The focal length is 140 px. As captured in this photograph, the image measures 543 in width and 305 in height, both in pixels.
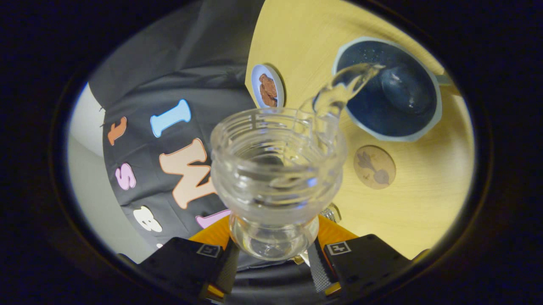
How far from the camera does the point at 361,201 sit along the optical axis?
0.777 feet

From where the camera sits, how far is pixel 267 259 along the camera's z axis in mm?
83

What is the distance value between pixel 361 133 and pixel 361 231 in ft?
0.92

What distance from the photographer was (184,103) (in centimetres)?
62.3

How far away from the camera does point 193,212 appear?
63.0cm

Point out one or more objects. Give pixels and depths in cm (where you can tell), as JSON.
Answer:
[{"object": "black cloth wall", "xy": [169, 84], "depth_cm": 58.9}, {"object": "round wooden coaster", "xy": [374, 166], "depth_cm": 18.2}, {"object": "small white dish", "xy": [267, 87], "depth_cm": 35.6}, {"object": "yellow wooden table", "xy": [424, 199]}, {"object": "dark blue cup", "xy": [388, 87]}, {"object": "clear plastic bottle", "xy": [275, 169]}]

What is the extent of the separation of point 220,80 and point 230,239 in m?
0.88

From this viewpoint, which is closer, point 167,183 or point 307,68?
point 307,68

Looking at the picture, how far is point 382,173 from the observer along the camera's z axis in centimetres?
16.9

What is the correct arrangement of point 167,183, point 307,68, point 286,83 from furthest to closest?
point 167,183, point 286,83, point 307,68

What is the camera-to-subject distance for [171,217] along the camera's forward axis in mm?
588

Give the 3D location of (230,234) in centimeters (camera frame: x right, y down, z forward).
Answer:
(-3.6, 7.1, 9.2)

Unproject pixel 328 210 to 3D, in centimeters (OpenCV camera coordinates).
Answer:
(13.4, 15.4, 31.1)

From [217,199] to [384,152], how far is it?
73.9 centimetres

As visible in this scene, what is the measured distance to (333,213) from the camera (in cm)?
31.0

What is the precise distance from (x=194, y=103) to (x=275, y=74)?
0.59m

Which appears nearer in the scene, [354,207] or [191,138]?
[354,207]

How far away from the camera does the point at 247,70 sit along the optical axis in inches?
17.33
